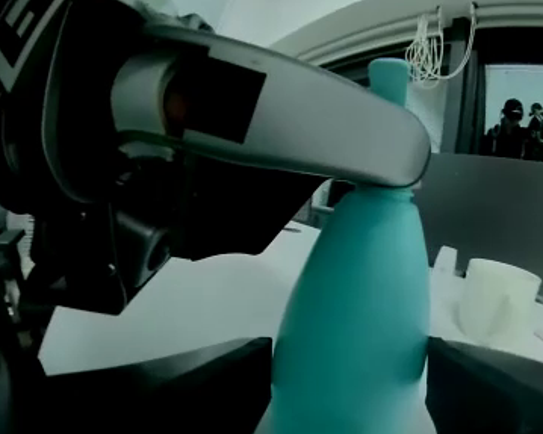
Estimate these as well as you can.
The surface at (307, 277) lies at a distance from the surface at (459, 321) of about 24.4 cm.
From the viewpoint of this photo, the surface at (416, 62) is 67.6 cm away.
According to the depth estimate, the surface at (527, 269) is 22.2 cm from the camera.
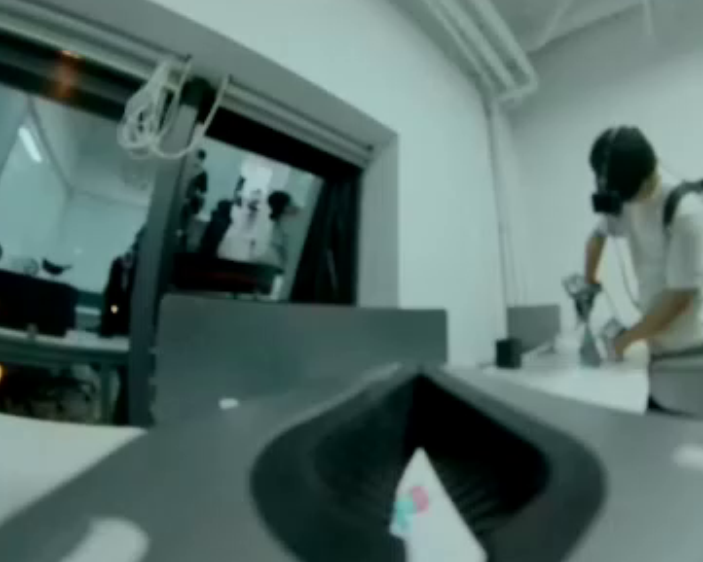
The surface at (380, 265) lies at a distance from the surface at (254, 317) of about 67.2 cm.
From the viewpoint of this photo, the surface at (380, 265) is 118.5 cm away.
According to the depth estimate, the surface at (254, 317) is 60.6 cm from the camera.
